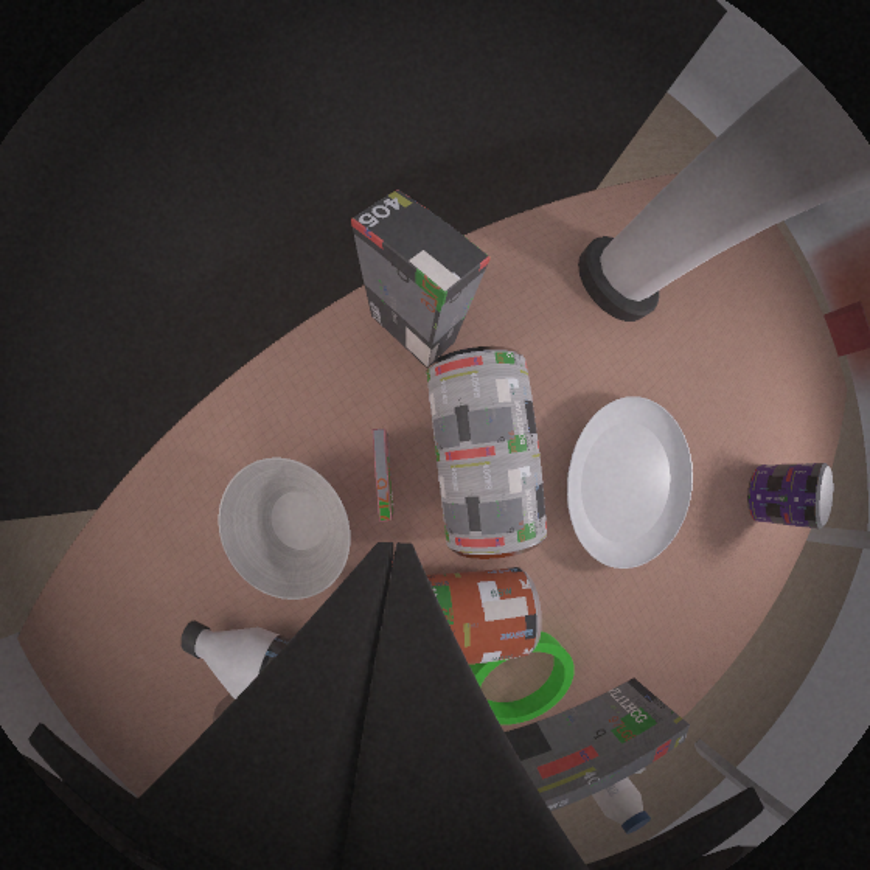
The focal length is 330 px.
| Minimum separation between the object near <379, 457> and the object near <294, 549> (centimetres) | 2 cm |
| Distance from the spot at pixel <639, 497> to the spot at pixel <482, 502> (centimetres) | 17 cm |
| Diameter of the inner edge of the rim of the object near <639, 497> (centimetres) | 14 cm |
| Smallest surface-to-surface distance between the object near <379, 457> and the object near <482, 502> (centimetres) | 3 cm |
